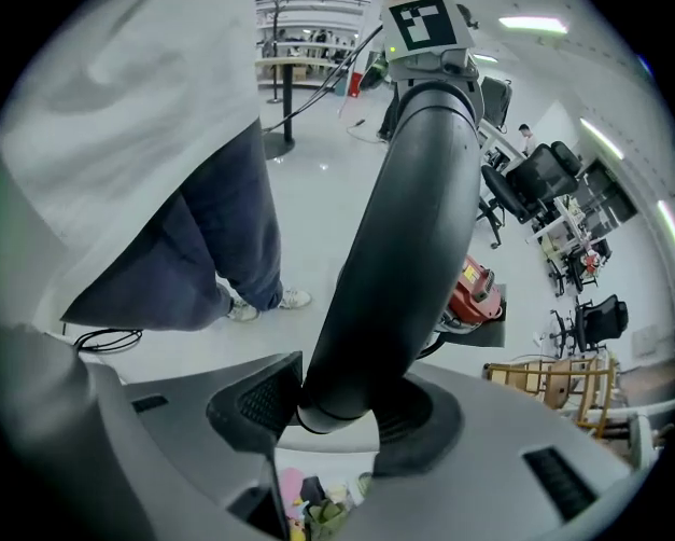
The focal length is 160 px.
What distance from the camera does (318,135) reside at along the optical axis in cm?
137.9

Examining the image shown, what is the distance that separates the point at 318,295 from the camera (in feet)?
2.586

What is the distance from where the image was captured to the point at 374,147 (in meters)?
1.450

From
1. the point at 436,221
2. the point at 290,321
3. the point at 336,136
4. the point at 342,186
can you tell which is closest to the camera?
the point at 436,221

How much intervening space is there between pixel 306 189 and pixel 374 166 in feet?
2.267

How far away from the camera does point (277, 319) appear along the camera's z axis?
714 millimetres

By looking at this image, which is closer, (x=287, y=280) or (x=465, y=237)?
(x=465, y=237)

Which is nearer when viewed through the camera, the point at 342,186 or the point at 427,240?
the point at 427,240

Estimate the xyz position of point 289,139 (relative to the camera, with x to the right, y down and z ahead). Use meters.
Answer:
(-0.440, -1.204, 1.239)

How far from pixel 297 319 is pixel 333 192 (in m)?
0.858

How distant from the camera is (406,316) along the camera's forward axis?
52 mm

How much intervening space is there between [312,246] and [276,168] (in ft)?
2.460

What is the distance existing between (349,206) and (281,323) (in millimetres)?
822

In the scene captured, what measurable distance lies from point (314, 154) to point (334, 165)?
215mm

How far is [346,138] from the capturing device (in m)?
1.431

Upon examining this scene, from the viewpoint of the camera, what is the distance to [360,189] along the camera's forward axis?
1133 millimetres

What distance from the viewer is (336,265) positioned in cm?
86.7

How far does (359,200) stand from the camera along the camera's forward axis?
108.2 cm

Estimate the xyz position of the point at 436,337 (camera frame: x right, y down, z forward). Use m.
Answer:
(0.551, 0.371, 0.786)

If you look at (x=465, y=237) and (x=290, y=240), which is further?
(x=290, y=240)

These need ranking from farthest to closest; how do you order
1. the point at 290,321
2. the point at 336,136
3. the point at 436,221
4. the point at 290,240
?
the point at 336,136
the point at 290,240
the point at 290,321
the point at 436,221

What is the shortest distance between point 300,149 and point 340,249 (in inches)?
41.62

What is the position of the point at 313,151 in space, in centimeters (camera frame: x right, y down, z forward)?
(-20.5, -104.3, 124.5)
